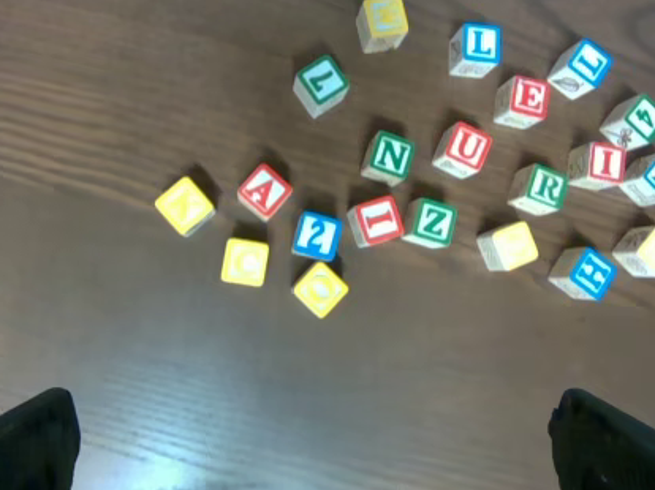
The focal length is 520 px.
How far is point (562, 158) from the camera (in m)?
0.429
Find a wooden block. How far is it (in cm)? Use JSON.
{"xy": [185, 206], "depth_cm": 35.9}
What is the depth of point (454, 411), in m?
0.402
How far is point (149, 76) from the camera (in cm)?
39.4
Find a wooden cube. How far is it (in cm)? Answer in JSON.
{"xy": [649, 252], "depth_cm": 39.9}
